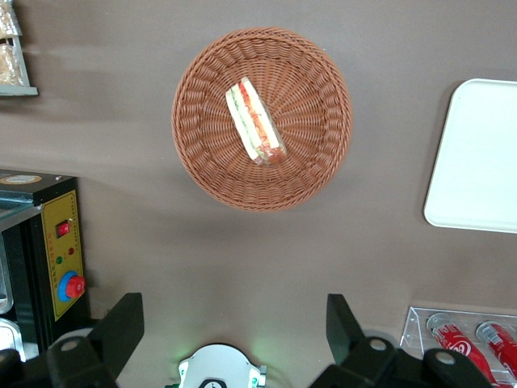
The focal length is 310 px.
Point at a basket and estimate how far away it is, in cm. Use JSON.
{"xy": [203, 145], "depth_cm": 56.4}
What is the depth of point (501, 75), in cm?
52.1
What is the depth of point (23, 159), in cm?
60.3
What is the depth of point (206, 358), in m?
0.669
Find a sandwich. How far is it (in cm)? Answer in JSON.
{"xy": [254, 121], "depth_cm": 46.5}
